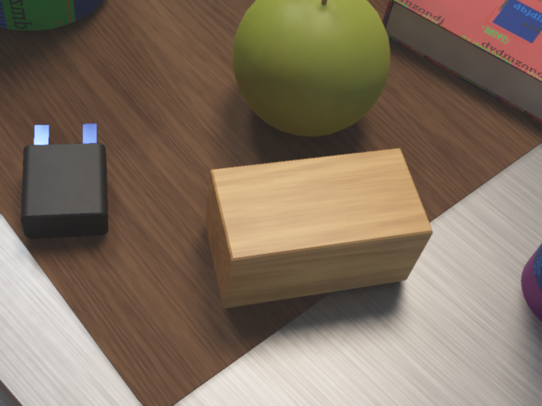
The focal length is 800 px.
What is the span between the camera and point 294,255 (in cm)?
32.0

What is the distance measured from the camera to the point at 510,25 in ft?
1.42

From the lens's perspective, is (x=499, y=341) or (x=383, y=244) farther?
(x=499, y=341)

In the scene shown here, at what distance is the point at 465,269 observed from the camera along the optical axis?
376mm

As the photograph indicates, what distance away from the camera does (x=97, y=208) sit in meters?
0.35

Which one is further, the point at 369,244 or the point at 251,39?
the point at 251,39

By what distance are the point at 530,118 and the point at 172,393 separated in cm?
24.5

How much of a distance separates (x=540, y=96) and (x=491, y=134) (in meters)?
0.03

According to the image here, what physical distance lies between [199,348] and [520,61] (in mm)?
227

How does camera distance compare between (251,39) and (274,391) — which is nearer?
(274,391)

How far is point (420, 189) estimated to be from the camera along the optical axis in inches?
15.64

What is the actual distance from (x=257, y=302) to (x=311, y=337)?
0.03m

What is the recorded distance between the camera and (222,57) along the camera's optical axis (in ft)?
1.41

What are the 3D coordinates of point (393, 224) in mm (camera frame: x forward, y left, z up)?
(330, -51, -9)

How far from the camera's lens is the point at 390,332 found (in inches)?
13.90

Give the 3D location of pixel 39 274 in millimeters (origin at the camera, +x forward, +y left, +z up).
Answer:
(348, 101, -31)

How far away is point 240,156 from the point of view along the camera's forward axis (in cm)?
39.5
